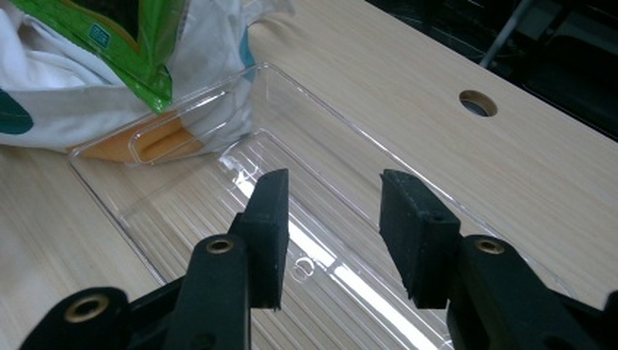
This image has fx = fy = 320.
Pixel (x=343, y=206) is further than pixel (x=123, y=257) by how much? Round it. Approx. 5 cm
Tell me how far into the scene pixel (x=379, y=63) sits, measured from the camera. Round it. Approx. 41 cm
which is nearer, pixel (x=105, y=120) or pixel (x=137, y=165) Pixel (x=105, y=120)
How far do you reckon pixel (x=123, y=257) is from pixel (x=379, y=63)? Round it. Approx. 36 cm
How distant is pixel (x=507, y=228) from pixel (x=137, y=165)? Round it. Approx. 33 cm
what's the real distance pixel (x=105, y=120) to pixel (x=343, y=206)
Round it. Approx. 19 cm
Which is nearer in depth, pixel (x=155, y=257) or pixel (x=507, y=228)? Pixel (x=155, y=257)
